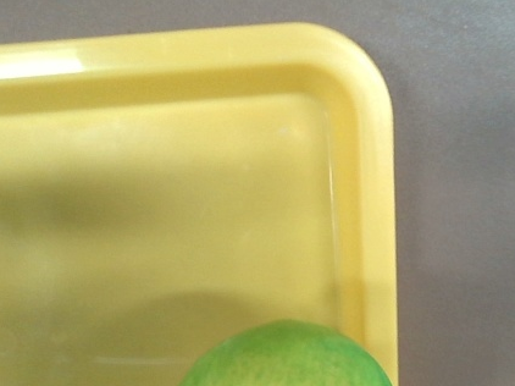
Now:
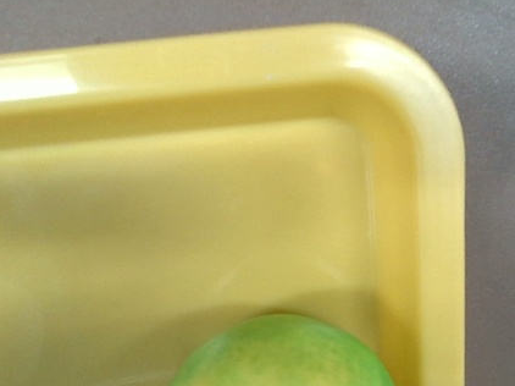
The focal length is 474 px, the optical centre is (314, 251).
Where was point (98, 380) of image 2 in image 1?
[120, 293]
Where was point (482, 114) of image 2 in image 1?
[416, 92]
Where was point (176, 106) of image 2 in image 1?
[186, 80]
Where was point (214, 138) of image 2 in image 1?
[213, 106]
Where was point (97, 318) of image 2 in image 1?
[121, 243]
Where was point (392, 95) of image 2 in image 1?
[339, 75]
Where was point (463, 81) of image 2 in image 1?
[401, 67]
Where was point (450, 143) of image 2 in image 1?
[381, 110]
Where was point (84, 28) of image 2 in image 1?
[119, 21]
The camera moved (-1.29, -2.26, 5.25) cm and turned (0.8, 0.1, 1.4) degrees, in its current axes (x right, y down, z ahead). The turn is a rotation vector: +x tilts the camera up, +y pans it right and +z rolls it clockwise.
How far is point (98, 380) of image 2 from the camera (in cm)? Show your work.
Match in image 1: (120, 293)
Lens distortion: small
Corrected for the turn = (120, 293) rotated by (-0.8, -0.1, -1.4) degrees = (120, 304)
Parallax in y = 304 - 380 = -76 px
Pixels from centre = 304 - 251 = 53 px
Depth = (focal length * move down - pixels from centre * move ahead) / parallax = (474 * (-2.26) - 53 * 5.25) / (-76) = (-1071.24 - 278.25) / (-76) = -1349.49 / (-76) = 17.8 cm
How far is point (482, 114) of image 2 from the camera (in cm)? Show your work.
Match in image 1: (416, 92)
Lens distortion: small
Corrected for the turn = (416, 92) rotated by (-0.8, -0.1, -1.4) degrees = (411, 97)
Parallax in x = 411 - 482 = -71 px
Pixels from centre = 411 - 314 = 97 px
Depth = (focal length * move right - pixels from centre * move ahead) / parallax = (474 * (-1.29) - 97 * 5.25) / (-71) = (-611.46 - 509.25) / (-71) = -1120.71 / (-71) = 15.8 cm
